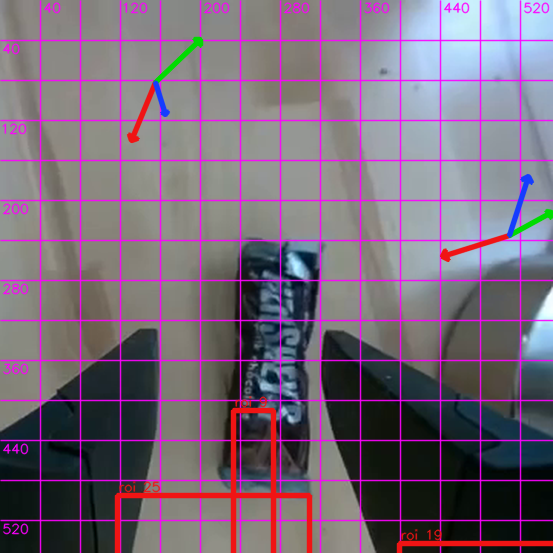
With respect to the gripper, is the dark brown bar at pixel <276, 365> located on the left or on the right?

My answer: right.

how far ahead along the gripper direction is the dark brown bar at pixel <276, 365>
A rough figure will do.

4 cm from the fingertips.

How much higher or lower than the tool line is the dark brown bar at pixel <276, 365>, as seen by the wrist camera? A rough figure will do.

3 cm down.

